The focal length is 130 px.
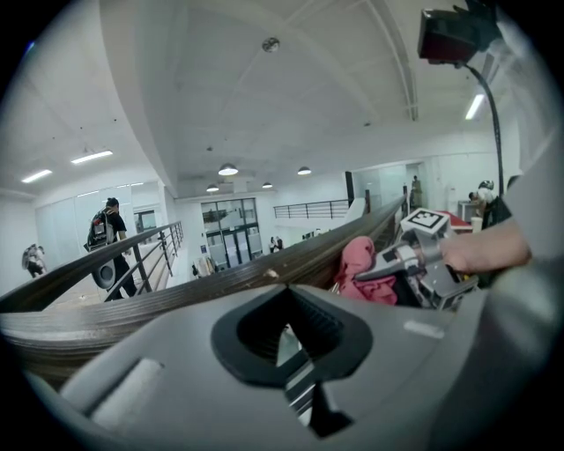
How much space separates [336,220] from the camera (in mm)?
5618

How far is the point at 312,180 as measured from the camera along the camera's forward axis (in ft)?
20.793

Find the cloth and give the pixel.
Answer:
(361, 268)

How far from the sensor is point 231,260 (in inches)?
293.62

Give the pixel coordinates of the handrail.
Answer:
(176, 295)

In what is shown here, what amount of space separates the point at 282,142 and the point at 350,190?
3560 millimetres

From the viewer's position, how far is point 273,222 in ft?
29.772

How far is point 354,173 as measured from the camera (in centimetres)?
593.8

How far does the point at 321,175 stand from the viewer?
19.430 ft

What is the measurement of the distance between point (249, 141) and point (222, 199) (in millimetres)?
3887

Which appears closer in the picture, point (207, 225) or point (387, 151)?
point (387, 151)

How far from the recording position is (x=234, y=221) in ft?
25.140

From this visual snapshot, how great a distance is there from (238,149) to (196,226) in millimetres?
4362

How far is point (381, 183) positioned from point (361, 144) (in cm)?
217.9

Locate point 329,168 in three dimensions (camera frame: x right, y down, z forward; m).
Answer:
(1.985, -2.128, 5.311)

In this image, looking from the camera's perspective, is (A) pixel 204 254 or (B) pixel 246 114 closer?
(B) pixel 246 114

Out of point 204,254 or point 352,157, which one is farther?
point 204,254

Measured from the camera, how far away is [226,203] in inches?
286.86

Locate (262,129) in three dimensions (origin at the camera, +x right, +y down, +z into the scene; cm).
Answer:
(-63.9, -278.6, 365.4)
